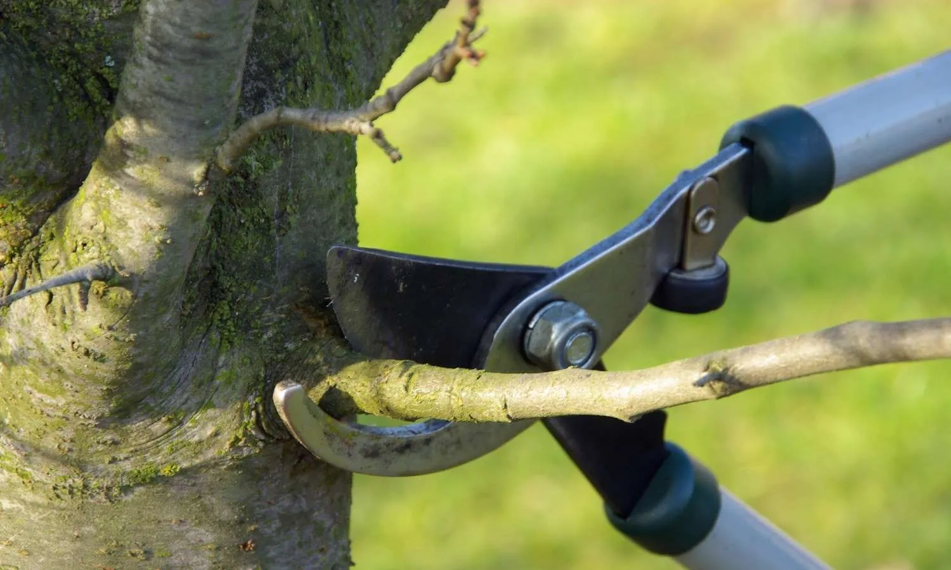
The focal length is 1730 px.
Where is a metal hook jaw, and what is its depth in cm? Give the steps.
Position in the image: (387, 441)
Opposite edges: (284, 424), (524, 429)
Apparent size = sqrt((524 - 284)^2 + (429 - 424)^2) = 240 px
Actual size: about 7.4 cm
Depth = focal length * actual size / apparent size = 1730 * 7.4 / 240 = 53.3 cm
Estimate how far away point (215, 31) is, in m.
0.454
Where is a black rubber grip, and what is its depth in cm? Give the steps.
Position in the image: (785, 161)
Opposite edges: (774, 108), (794, 212)
Apparent size = sqrt((794 - 774)^2 + (212 - 108)^2) = 106 px
Actual size: about 3.8 cm
Depth = focal length * actual size / apparent size = 1730 * 3.8 / 106 = 62.0 cm
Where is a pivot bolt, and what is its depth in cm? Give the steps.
Position in the image: (561, 336)
Opposite edges: (522, 340), (597, 334)
Apparent size = sqrt((597 - 522)^2 + (340 - 334)^2) = 75 px
Actual size: about 2.5 cm
Depth = focal length * actual size / apparent size = 1730 * 2.5 / 75 = 57.7 cm
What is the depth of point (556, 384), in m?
0.456
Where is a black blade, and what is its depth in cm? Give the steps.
Position in the image: (420, 301)
Opposite edges: (331, 297), (548, 275)
Apparent size = sqrt((548 - 331)^2 + (297 - 275)^2) = 218 px
Actual size: about 7.0 cm
Depth = focal length * actual size / apparent size = 1730 * 7.0 / 218 = 55.6 cm
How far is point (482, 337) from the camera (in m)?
0.576
